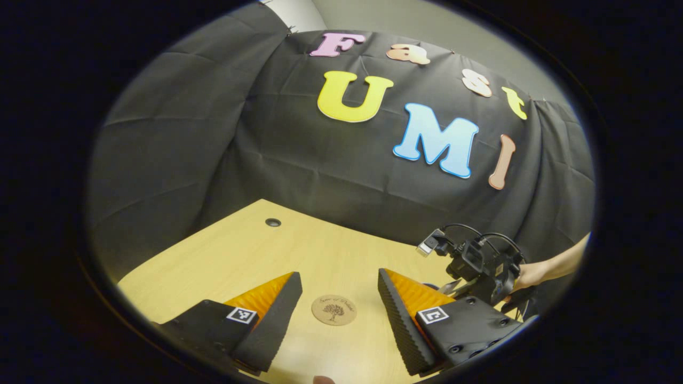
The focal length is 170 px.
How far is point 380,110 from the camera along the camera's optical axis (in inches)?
31.05

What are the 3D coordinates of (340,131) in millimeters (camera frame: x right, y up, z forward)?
(-12, 363, 812)

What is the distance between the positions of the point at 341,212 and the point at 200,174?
83.4 cm

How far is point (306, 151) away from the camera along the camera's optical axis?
0.832 m

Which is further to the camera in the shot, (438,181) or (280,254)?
(438,181)

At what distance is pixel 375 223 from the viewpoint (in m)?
0.812

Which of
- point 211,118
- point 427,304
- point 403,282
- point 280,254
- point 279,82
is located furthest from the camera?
point 279,82

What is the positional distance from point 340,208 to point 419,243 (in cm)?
46.4

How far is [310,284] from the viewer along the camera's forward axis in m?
0.324

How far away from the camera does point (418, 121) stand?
75.4 centimetres

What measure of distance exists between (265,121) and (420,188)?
97.0 centimetres

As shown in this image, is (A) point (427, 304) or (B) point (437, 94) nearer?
(A) point (427, 304)

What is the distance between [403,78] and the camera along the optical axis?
766 mm

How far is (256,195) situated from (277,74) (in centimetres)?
97.2

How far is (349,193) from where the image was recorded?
0.817 meters

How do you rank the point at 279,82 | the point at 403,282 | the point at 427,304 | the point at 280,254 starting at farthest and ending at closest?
the point at 279,82
the point at 280,254
the point at 403,282
the point at 427,304

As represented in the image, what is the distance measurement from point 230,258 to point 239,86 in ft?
3.721

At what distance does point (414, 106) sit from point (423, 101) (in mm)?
85

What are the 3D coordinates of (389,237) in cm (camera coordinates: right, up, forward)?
(23.7, -24.7, 80.8)

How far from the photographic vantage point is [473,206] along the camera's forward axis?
715 mm

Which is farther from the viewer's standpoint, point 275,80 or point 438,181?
point 275,80

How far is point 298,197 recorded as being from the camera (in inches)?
33.25

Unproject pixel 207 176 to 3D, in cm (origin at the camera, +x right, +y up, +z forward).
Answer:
(-79.5, 11.6, 76.3)
